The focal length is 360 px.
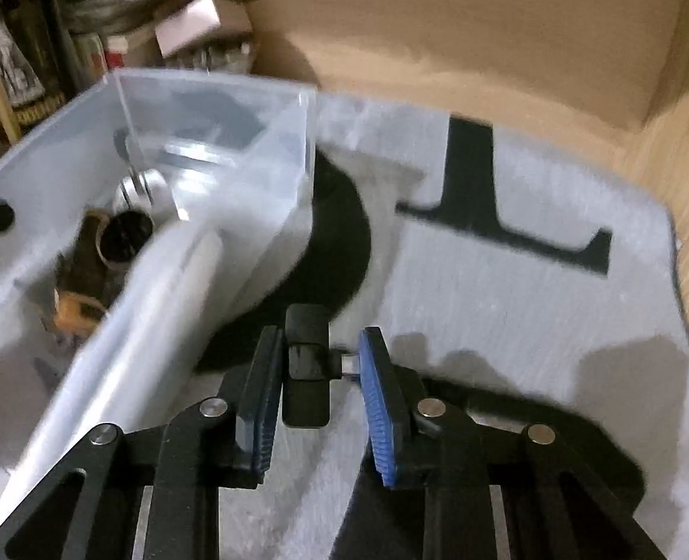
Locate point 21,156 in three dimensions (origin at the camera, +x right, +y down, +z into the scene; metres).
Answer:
(-0.195, -0.071, 0.146)

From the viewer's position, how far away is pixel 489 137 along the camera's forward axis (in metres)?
0.286

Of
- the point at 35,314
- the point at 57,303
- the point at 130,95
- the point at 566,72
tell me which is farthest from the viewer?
the point at 566,72

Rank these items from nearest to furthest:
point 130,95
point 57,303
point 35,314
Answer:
point 57,303, point 35,314, point 130,95

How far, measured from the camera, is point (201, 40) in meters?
0.268

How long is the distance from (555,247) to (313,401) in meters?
0.202

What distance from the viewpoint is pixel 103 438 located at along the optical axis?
61 mm

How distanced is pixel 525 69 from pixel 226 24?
28.8cm

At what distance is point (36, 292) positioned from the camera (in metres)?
0.168

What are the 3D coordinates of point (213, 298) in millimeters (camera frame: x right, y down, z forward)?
(-67, 10, 180)

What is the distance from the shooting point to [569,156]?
27.0 cm

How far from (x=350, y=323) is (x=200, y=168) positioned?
15.8 cm

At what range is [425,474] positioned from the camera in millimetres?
68

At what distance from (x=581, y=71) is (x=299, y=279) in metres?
0.332

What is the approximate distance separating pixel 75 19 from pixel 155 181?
232 mm

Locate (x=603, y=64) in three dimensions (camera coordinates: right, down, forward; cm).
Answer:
(25.9, -20.0, 24.1)

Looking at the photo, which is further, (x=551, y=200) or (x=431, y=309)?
(x=551, y=200)

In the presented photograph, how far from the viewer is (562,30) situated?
0.234 metres

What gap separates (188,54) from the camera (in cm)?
26.9

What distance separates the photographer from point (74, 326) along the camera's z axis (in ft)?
0.444

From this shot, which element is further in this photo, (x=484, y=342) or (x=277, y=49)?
(x=277, y=49)

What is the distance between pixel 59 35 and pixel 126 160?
0.166 metres
